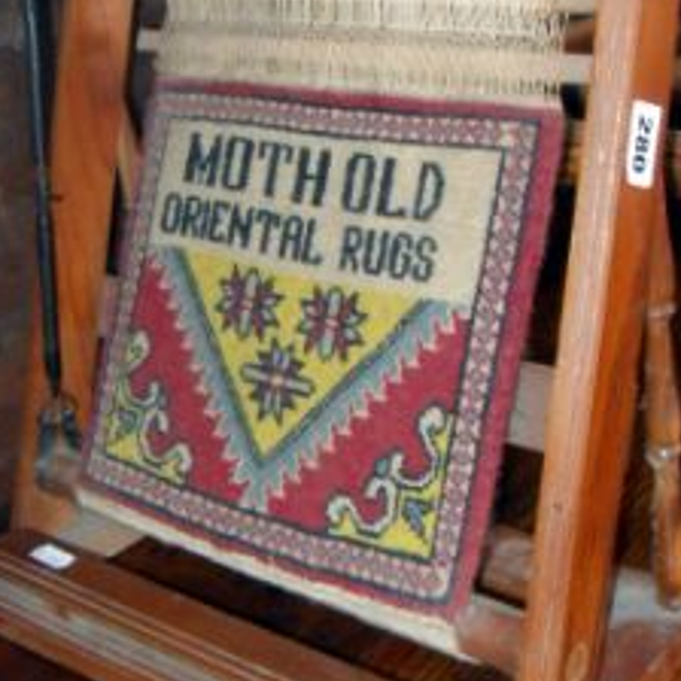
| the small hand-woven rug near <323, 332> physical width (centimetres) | 18 |
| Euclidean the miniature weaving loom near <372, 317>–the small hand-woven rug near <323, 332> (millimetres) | 27 |
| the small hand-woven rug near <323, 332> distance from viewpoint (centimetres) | 85 |
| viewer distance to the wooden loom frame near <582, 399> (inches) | 30 |
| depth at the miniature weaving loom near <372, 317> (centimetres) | 84 |
